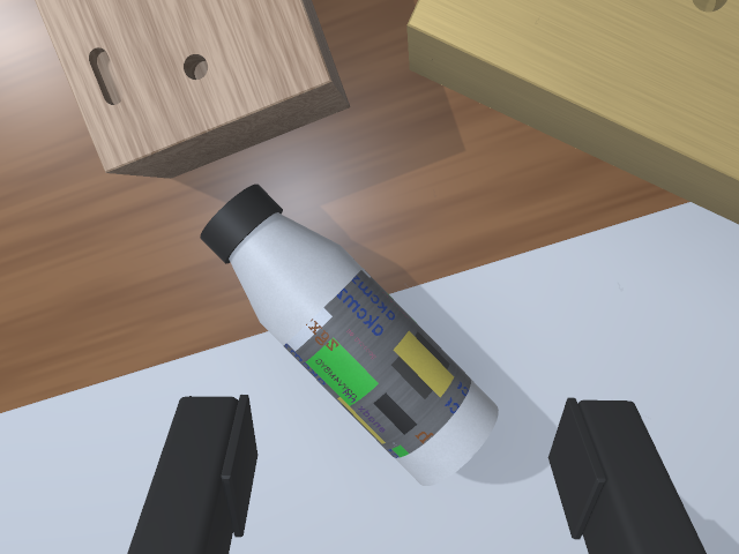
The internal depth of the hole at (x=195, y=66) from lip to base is 0.9 cm.
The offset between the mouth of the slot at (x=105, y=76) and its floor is 0.5 cm.
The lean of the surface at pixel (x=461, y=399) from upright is 42 deg.
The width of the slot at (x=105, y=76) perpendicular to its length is 0.7 cm.
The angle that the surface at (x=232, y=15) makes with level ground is 0 deg.
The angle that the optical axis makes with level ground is 81 deg.
